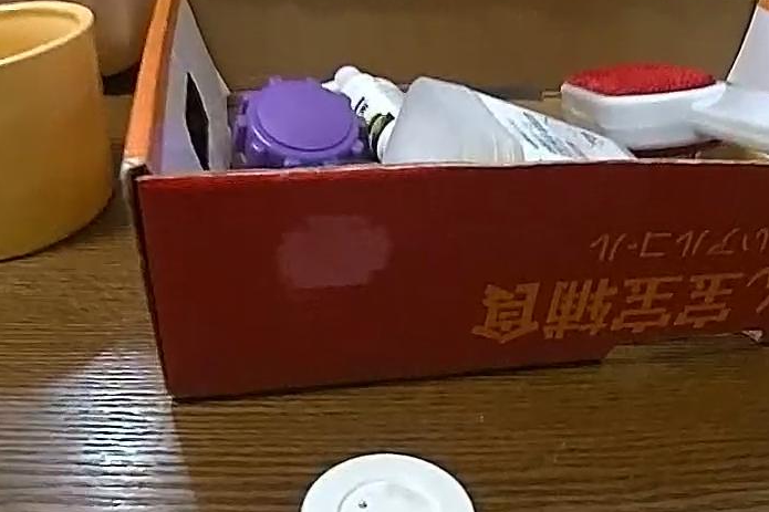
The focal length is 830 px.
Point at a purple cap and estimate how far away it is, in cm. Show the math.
Pixel: (293, 125)
Edges: (232, 123), (362, 123)
Size in the image = 362 − 232 = 130 px
Actual size ≈ 5.3 cm
Depth = focal length × actual size ÷ size in the image = 830 × 5.3 ÷ 130 = 33.8 cm
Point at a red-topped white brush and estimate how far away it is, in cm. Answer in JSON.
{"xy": [727, 112], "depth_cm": 24.9}
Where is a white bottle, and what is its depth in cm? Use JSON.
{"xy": [484, 128], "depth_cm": 23.7}
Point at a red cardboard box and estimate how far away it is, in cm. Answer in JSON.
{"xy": [572, 267], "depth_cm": 22.1}
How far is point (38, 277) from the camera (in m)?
0.287
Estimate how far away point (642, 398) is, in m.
0.238
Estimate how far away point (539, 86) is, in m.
0.426
